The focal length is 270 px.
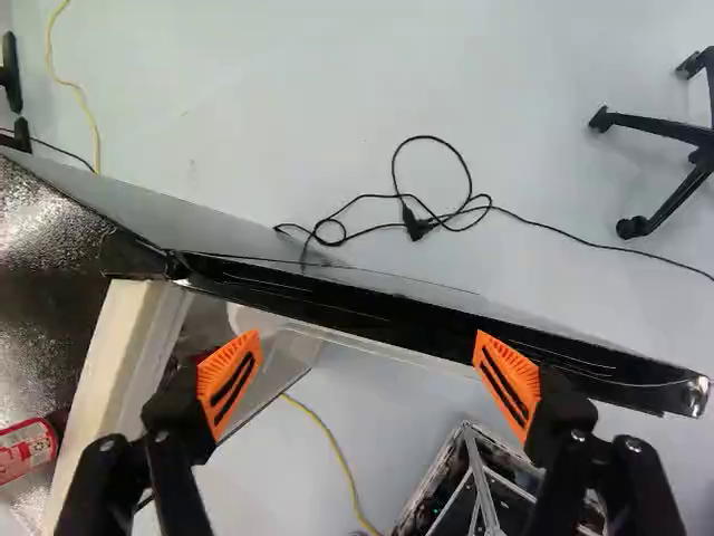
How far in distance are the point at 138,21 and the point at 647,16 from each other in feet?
7.338

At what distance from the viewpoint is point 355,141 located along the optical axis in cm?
107.0

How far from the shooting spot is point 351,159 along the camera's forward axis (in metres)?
1.073

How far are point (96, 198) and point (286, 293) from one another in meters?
0.303

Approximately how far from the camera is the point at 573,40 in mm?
905

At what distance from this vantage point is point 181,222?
400mm

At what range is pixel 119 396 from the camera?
0.305 meters

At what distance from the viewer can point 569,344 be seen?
20.6cm

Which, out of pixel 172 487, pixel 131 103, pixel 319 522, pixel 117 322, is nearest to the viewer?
pixel 172 487

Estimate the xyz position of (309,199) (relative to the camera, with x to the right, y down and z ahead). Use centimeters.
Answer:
(-24.2, -33.0, 111.2)

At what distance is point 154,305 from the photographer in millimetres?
291

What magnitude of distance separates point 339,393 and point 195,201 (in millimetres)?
1081

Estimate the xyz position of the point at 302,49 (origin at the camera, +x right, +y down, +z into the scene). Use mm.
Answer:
(-274, -968, 1114)

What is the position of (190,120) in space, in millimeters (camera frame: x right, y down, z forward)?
(-831, -742, 1234)

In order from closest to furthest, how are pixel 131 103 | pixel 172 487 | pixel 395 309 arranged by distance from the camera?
1. pixel 172 487
2. pixel 395 309
3. pixel 131 103

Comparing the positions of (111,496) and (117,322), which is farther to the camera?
(117,322)

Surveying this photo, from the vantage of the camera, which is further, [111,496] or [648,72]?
[648,72]

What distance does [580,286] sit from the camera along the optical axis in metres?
0.907

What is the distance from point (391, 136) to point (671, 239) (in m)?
1.021

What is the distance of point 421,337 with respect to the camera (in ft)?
0.742

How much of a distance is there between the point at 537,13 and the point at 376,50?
592mm

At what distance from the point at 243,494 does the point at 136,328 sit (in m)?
1.277
